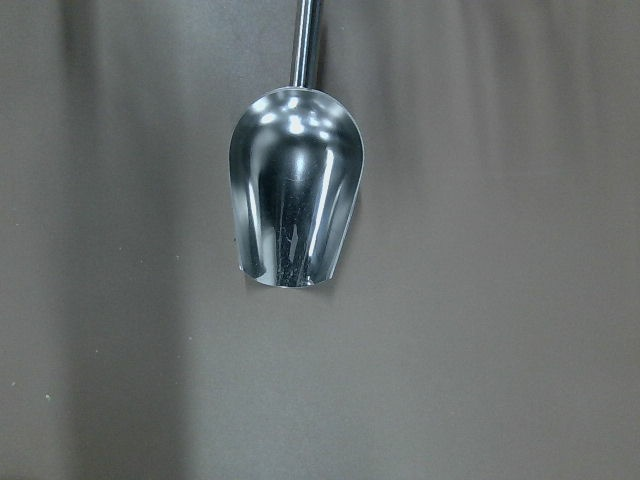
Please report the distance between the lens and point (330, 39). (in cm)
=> About 37.1 centimetres.
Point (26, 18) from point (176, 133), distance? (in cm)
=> About 14.2 centimetres.
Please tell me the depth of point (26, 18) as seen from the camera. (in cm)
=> About 35.0 centimetres.
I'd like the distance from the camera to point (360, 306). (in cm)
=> About 36.9 centimetres.
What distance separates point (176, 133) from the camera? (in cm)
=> About 35.9 centimetres.
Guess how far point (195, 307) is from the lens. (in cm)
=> About 35.7 centimetres.
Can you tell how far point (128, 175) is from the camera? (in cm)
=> About 35.4 centimetres.
